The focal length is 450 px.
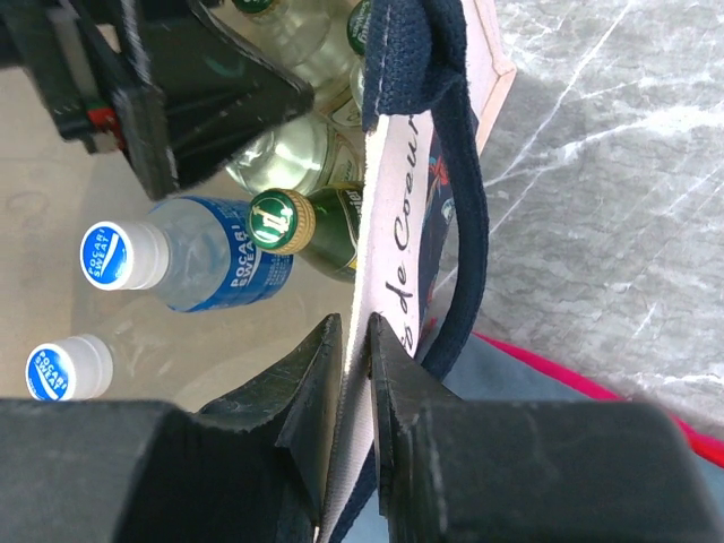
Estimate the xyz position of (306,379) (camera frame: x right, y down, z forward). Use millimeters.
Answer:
(-13, 23, 91)

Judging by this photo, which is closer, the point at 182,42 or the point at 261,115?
the point at 182,42

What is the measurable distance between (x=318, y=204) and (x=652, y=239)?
23.9cm

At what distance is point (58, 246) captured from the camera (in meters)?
0.223

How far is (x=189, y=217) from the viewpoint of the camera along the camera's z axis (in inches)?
8.61

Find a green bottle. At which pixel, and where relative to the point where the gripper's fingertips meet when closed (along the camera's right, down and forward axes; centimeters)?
(329, 232), offset (-1.6, -3.7, 7.9)

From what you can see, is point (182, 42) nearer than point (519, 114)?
Yes

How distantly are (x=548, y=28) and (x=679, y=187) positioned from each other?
0.147m

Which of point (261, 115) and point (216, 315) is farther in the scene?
point (216, 315)

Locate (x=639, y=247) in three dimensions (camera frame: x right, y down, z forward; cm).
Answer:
(19.0, -1.5, 31.2)

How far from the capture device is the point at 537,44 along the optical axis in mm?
326

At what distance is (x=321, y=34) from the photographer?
236mm

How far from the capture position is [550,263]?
1.082 feet

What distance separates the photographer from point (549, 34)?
32.4 cm

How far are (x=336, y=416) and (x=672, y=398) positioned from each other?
0.297m

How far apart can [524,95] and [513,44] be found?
4.0 cm

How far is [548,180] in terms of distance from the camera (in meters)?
0.328

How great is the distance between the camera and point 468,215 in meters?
0.158
